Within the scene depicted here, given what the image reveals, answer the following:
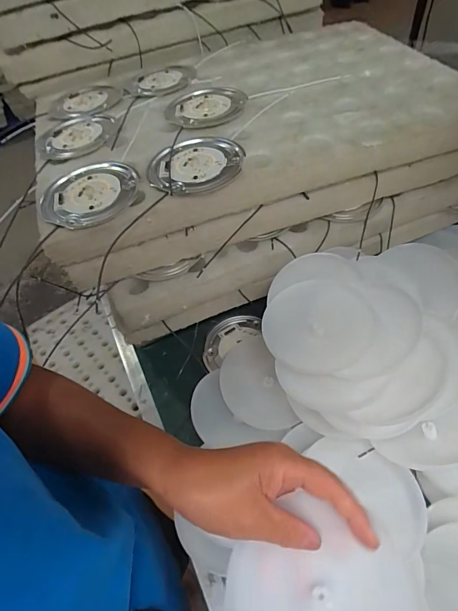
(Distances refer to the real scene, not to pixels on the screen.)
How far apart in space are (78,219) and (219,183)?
0.145 m

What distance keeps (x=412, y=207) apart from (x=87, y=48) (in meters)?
0.526

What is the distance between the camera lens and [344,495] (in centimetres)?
22.7

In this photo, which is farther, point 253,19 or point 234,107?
point 253,19

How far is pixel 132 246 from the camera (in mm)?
396

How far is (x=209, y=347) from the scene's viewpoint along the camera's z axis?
496 millimetres

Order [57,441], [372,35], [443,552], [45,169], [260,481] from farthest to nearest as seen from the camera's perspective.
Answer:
1. [372,35]
2. [45,169]
3. [443,552]
4. [57,441]
5. [260,481]

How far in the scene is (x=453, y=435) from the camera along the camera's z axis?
35.4 cm

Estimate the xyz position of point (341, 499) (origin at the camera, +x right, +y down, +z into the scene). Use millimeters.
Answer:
(69, 119, 228)

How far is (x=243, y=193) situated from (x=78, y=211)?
0.557 ft

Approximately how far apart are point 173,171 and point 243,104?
0.522ft

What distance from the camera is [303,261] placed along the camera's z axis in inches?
15.78

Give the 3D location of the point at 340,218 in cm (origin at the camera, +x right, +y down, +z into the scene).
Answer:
(13.7, -10.7, 45.7)

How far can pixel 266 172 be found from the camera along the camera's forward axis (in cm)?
37.9

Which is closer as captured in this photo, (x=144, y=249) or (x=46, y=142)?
(x=144, y=249)

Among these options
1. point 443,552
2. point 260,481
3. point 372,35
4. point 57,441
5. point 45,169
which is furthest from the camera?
point 372,35

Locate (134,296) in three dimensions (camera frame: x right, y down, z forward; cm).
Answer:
(-10.3, -1.0, 40.7)

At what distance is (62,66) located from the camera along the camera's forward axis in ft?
1.924

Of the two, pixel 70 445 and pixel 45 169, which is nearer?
pixel 70 445

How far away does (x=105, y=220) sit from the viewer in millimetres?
363

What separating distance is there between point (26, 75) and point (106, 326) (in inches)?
37.39

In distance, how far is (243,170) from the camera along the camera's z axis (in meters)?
0.377

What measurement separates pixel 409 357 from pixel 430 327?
1.44 inches
